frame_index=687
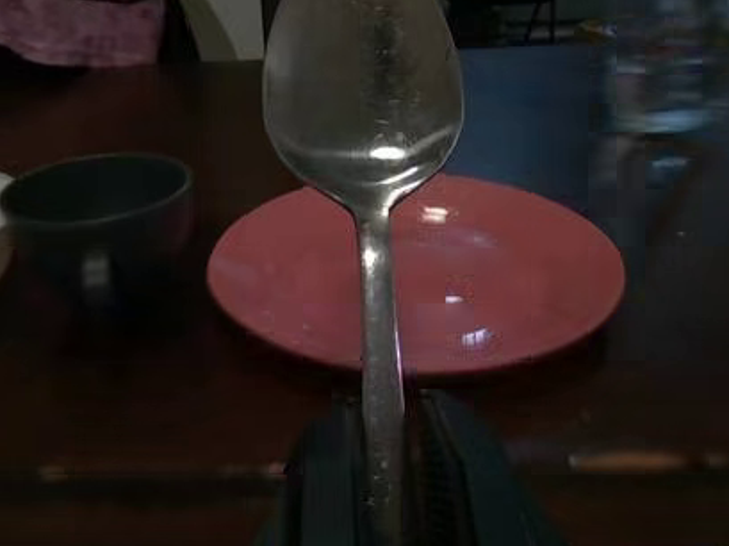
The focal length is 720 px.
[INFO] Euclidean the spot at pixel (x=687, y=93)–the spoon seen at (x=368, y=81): 559 mm
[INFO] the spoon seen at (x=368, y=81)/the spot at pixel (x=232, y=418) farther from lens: the spot at pixel (x=232, y=418)
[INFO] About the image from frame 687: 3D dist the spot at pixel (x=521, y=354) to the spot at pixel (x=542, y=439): 38 mm
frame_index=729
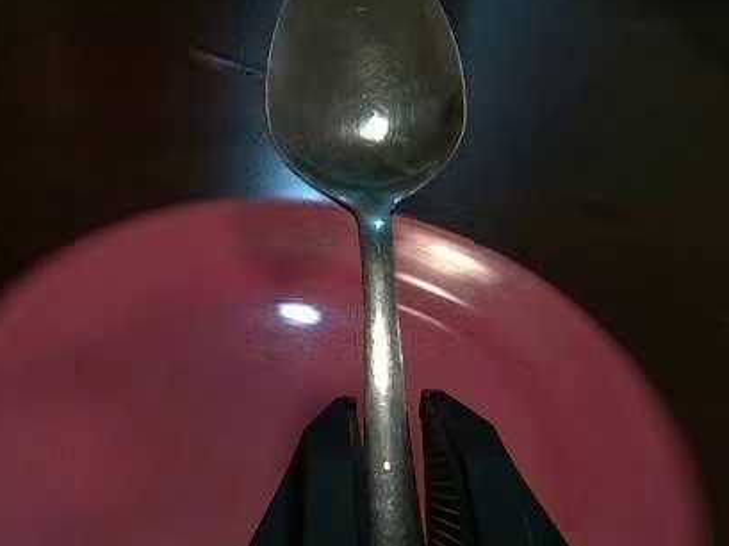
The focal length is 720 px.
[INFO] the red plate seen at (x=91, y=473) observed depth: 172 mm
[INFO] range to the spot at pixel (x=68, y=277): 208 mm
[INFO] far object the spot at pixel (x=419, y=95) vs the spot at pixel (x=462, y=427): the spot at pixel (x=419, y=95)
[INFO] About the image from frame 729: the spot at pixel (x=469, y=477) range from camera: 83 mm
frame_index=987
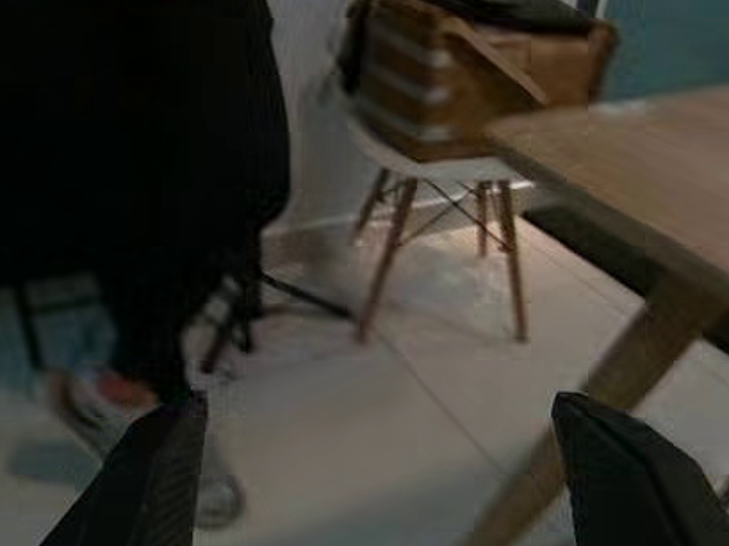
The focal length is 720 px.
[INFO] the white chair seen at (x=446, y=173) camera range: 1144 mm
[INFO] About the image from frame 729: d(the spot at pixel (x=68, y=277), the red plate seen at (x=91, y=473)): 64 mm
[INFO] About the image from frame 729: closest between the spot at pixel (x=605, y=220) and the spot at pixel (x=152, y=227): the spot at pixel (x=152, y=227)
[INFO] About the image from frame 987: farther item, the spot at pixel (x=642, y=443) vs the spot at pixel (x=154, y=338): the spot at pixel (x=154, y=338)
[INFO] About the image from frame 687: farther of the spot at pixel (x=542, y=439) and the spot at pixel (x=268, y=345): the spot at pixel (x=268, y=345)
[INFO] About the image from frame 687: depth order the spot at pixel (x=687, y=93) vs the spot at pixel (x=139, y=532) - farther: the spot at pixel (x=687, y=93)
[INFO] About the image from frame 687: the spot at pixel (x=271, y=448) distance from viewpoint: 258 mm
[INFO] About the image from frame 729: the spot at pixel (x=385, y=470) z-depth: 90 mm
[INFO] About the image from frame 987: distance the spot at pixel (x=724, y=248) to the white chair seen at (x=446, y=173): 742 mm
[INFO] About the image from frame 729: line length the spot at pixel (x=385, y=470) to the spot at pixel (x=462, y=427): 12 mm
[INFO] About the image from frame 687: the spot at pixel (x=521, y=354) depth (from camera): 292 mm
